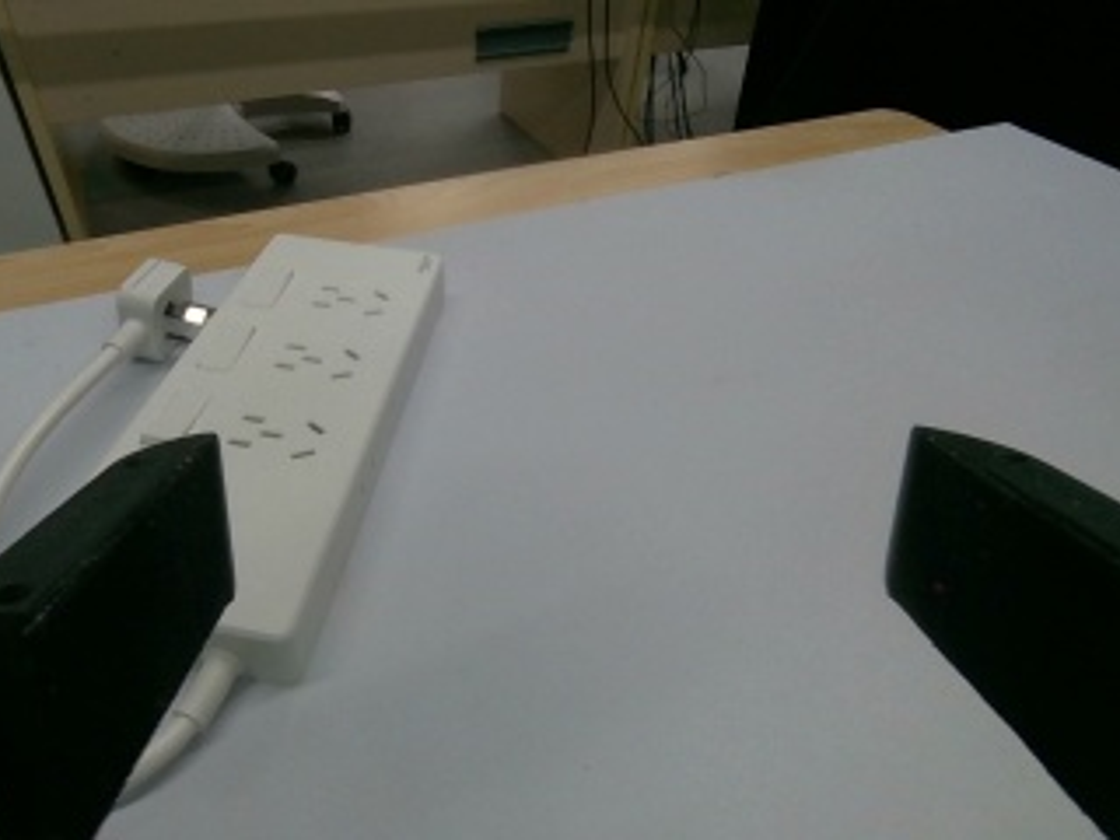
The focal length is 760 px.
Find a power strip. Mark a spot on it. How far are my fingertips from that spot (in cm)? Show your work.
Where the fingertips would meet: pixel (541, 470), depth ≈ 11.4 cm
Power strip: pixel (288, 379), depth ≈ 29.3 cm
Forward = object depth - fingertip depth = 29.3 - 11.4 = 17.9 cm
Right of the fingertips ≈ -8.2 cm
Down from the fingertips ≈ -2.3 cm
Straight-line distance = √(forward² + right² + down²) = √(17.9² + (-8.2)² + (-2.3)²) = 19.8 cm
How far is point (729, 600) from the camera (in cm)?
25.9
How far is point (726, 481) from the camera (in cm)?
30.0
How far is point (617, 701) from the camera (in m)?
0.230
